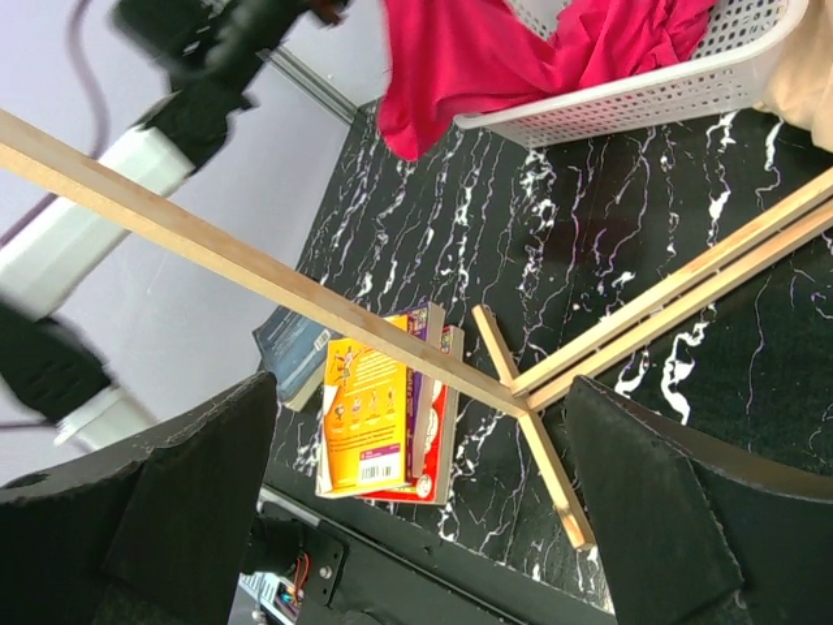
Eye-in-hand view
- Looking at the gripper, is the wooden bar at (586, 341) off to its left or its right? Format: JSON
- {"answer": "right"}
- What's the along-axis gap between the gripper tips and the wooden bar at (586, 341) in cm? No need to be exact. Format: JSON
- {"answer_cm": 19}
